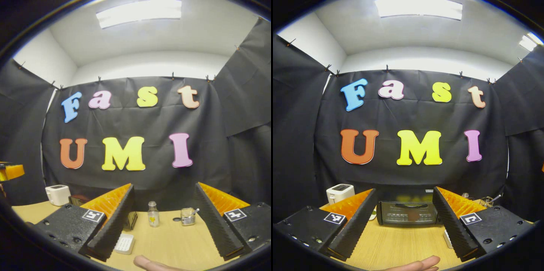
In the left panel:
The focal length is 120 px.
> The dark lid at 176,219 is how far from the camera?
approx. 21.5 in
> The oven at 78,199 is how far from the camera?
approx. 21.4 in
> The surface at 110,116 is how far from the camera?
approx. 42.4 in
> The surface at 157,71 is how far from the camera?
approx. 62.6 in
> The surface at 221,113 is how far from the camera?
approx. 34.8 in
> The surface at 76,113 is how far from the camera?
approx. 44.0 in
